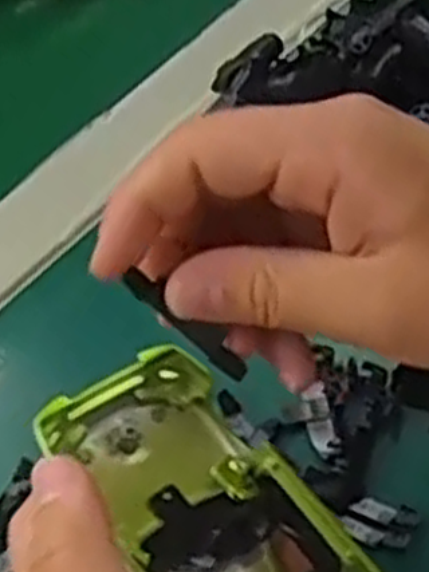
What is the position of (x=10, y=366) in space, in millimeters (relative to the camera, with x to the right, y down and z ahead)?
(-78, 31, 394)

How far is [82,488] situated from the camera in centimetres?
22.8

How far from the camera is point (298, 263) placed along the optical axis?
9.77 inches

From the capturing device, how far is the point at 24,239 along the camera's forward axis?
420 millimetres

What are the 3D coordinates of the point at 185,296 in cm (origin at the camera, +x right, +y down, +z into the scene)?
(-0.7, 0.3, 25.3)

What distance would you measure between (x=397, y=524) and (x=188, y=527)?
0.284 feet

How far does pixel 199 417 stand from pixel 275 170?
8.5 cm

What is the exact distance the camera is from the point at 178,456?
28.9 cm

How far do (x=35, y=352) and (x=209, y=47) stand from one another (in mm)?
186

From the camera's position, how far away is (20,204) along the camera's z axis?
0.434 meters

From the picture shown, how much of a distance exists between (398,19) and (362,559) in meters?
0.251

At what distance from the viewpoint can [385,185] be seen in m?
0.234

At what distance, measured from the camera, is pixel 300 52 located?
1.514 feet

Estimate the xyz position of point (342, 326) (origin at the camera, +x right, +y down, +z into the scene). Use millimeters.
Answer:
(31, 10, 249)

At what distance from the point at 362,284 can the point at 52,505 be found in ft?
0.290

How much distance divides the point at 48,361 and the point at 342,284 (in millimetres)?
176

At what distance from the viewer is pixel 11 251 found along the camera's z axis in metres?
0.419

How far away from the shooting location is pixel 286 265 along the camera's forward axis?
24.9 centimetres
